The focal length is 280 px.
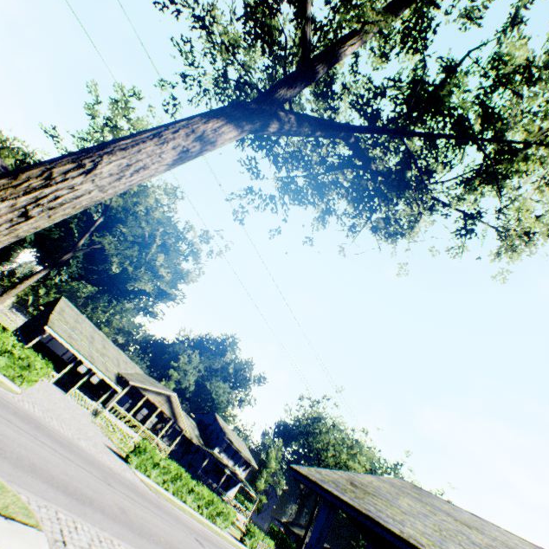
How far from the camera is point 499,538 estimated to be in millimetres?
6062

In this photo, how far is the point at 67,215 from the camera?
2.51 meters

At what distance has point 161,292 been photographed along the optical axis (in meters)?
61.1

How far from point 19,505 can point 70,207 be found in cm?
996

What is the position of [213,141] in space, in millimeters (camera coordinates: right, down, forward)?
(-775, -1686, 3505)

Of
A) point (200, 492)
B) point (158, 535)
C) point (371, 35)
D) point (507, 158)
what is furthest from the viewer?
point (200, 492)

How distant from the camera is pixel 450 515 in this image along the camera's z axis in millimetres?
6416

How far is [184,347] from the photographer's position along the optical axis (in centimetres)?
6787

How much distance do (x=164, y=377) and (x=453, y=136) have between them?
6351cm

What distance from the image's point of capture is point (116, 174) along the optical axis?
2.69m

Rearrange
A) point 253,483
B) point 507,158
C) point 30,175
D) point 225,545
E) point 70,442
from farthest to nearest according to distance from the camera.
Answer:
1. point 253,483
2. point 225,545
3. point 70,442
4. point 507,158
5. point 30,175

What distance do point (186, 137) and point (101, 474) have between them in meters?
19.2

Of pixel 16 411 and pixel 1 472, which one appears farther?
pixel 16 411

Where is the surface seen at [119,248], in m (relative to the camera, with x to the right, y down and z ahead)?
(-14.14, -2.43, 25.32)

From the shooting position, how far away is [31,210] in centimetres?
224

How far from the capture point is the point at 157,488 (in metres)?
21.8

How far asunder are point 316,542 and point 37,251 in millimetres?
68378

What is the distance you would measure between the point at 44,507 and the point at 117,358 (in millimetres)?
31485

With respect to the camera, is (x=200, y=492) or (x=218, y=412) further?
(x=218, y=412)

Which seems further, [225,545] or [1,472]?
[225,545]

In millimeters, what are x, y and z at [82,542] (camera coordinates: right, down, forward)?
(-5789, 8081, 8387)

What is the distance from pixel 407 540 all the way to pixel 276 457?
86.6 metres

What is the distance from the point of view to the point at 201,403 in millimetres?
71804
